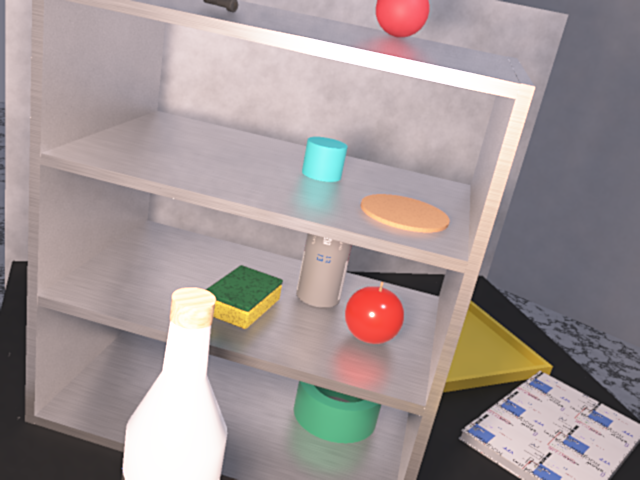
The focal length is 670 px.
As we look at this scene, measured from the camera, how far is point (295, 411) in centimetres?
82.9

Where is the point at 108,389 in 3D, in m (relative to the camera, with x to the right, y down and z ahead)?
(-0.258, 0.182, 0.813)

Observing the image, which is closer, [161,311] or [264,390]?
[161,311]

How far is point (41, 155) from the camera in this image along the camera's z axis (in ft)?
2.07

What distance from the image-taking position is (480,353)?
107.9cm

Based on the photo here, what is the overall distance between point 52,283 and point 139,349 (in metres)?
0.22

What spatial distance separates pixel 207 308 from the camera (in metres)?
0.46

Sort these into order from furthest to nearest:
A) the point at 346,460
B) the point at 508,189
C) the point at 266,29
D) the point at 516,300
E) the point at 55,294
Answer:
the point at 516,300
the point at 508,189
the point at 346,460
the point at 55,294
the point at 266,29

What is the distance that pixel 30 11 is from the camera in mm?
943

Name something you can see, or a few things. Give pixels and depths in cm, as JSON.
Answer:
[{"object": "cylinder", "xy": [324, 159], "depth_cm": 70.3}, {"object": "bottle", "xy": [179, 404], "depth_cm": 47.6}]

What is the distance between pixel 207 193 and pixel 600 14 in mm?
2456

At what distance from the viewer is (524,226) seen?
9.669ft

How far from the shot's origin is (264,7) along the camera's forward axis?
0.76m

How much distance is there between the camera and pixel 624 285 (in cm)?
275.9

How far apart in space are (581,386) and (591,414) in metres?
0.10

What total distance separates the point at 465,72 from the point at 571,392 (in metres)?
0.65

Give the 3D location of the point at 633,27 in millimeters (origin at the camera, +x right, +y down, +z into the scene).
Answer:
(1193, -809, 2536)
